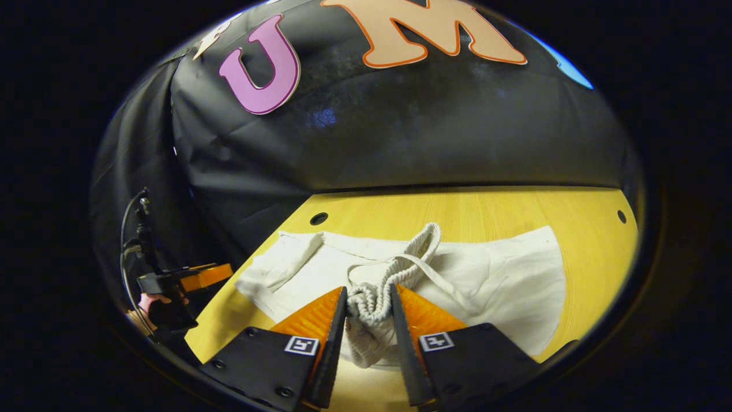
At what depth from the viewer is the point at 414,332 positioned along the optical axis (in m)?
0.073

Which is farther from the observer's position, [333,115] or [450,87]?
[333,115]

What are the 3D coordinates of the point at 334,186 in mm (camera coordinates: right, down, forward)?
(-102, -73, 588)

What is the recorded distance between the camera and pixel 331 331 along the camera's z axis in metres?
0.075

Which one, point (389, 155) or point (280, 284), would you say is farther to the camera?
point (389, 155)

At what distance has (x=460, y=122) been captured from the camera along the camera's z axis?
320 mm

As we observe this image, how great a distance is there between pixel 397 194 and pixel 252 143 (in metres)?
0.543

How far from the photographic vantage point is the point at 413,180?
0.474m

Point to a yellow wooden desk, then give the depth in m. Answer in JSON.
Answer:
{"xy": [486, 209], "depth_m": 0.346}

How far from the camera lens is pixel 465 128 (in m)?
0.326

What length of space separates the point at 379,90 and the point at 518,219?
43.0cm

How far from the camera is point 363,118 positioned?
0.395m

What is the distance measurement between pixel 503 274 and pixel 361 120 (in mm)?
444

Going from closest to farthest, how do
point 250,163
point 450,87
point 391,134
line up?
point 450,87, point 391,134, point 250,163

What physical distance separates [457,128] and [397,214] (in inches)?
10.63

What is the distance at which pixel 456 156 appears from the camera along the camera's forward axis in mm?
380

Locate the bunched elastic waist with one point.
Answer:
(374, 302)

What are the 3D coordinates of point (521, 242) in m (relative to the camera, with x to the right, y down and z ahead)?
(0.236, 0.060, 0.202)

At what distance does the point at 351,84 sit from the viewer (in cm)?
33.4
